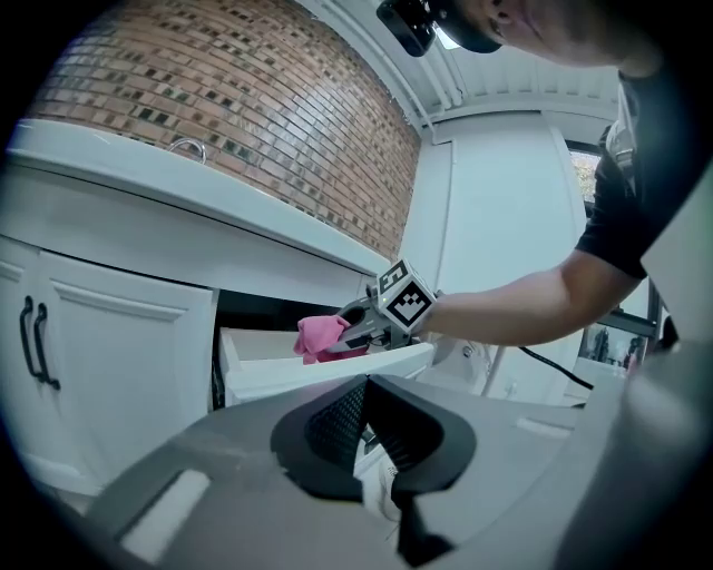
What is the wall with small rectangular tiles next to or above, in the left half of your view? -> The tiled wall is above the white countertop.
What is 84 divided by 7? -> 84 divided by 7 is 12.
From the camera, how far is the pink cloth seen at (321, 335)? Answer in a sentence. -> The z-distance from the camera to the pink cloth seen at (321, 335) is 233 mm.
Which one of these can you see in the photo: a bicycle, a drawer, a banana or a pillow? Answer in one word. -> Drawer
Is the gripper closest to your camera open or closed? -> Slightly open
